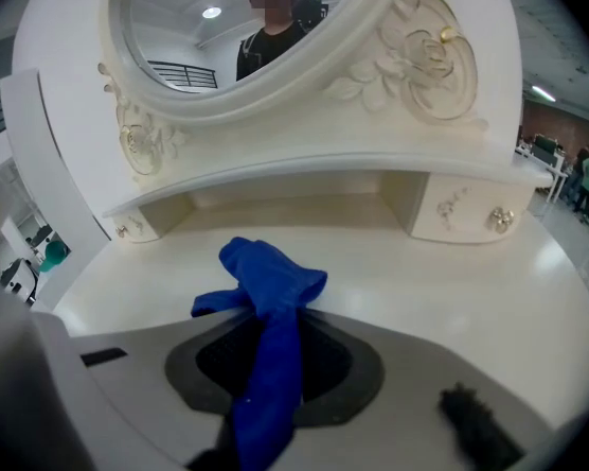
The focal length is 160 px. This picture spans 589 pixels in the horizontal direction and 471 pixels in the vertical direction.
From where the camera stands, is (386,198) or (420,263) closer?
(420,263)

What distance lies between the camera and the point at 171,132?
0.205 m

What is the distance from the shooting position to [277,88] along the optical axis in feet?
0.491

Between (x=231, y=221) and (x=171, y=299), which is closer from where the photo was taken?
(x=171, y=299)

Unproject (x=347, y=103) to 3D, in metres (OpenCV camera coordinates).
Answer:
(0.070, -0.163, 0.160)

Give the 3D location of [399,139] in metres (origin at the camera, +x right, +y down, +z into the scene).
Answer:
(0.140, -0.123, 0.171)

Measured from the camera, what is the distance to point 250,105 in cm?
16.6

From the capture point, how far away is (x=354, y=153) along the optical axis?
0.103m

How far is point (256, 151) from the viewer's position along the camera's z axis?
0.219 m

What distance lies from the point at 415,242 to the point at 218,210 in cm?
29.9

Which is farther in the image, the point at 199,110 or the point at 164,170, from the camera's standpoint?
the point at 164,170

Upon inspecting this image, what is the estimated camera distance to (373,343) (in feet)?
0.194

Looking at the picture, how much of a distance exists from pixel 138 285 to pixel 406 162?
0.328 meters

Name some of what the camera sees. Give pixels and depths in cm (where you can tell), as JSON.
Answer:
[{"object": "tabletop", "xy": [459, 273]}, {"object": "raised back shelf", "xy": [361, 174], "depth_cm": 21.3}, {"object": "cloth", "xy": [269, 292], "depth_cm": 9.6}]

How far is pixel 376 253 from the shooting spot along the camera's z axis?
0.486 feet

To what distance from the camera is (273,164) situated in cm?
12.2

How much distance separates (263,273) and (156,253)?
0.235 m

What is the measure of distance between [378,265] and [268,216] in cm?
15.5
